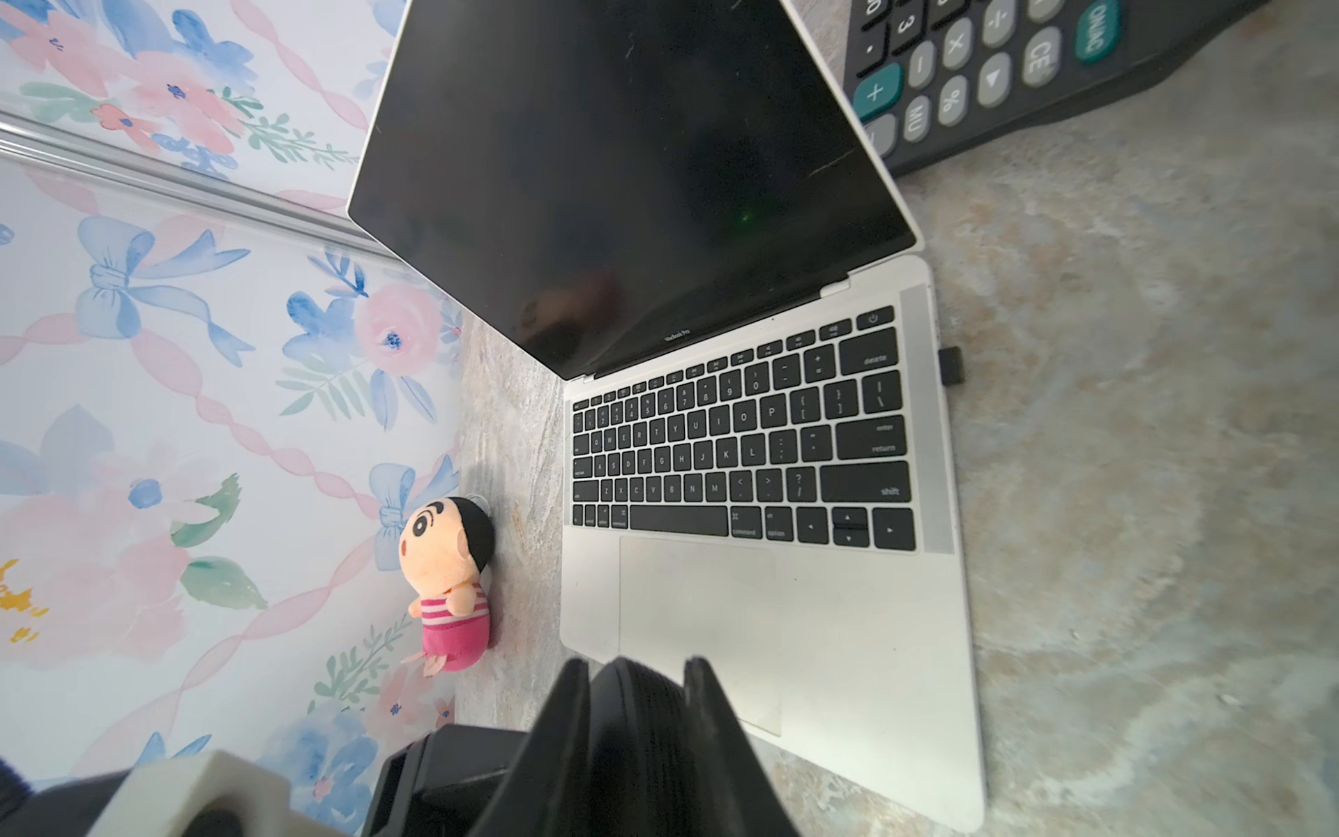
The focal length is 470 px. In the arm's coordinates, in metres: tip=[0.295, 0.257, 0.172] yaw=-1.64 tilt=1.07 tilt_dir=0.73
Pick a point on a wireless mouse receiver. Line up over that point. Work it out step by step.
Wireless mouse receiver: pixel (951, 363)
Spot straight below the gripper: (956, 604)
Error right in the image ≈ 0.009 m
Error up in the image ≈ 0.094 m
Image right, in the arm's axes = (cos(yaw), sin(yaw)) = (cos(-1.64), sin(-1.64)) = (-0.069, -0.998)
Image up, in the arm's axes = (-sin(yaw), cos(yaw)) = (0.998, -0.069)
Move = error right * image right + error up * image up = 0.009 * (-0.069, -0.998) + 0.094 * (0.998, -0.069) = (0.093, -0.015) m
Target = tip + move = (0.295, 0.257) + (0.093, -0.015) = (0.388, 0.242) m
Distance to move = sqrt(0.093^2 + (-0.015)^2) = 0.094 m
Lined up already (within 0.02 m)? 0.094 >= 0.02, so no
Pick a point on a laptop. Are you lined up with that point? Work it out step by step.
Laptop: pixel (796, 652)
Spot straight below the gripper: (956, 604)
Error right in the image ≈ -0.074 m
Error up in the image ≈ -0.031 m
Image right, in the arm's axes = (cos(yaw), sin(yaw)) = (cos(-1.64), sin(-1.64)) = (-0.069, -0.998)
Image up, in the arm's axes = (-sin(yaw), cos(yaw)) = (0.998, -0.069)
Move = error right * image right + error up * image up = -0.074 * (-0.069, -0.998) + (-0.031) * (0.998, -0.069) = (-0.026, 0.076) m
Target = tip + move = (0.295, 0.257) + (-0.026, 0.076) = (0.269, 0.333) m
Distance to move = sqrt((-0.026)^2 + 0.076^2) = 0.080 m
Lined up (within 0.02 m)? 0.080 >= 0.02, so no
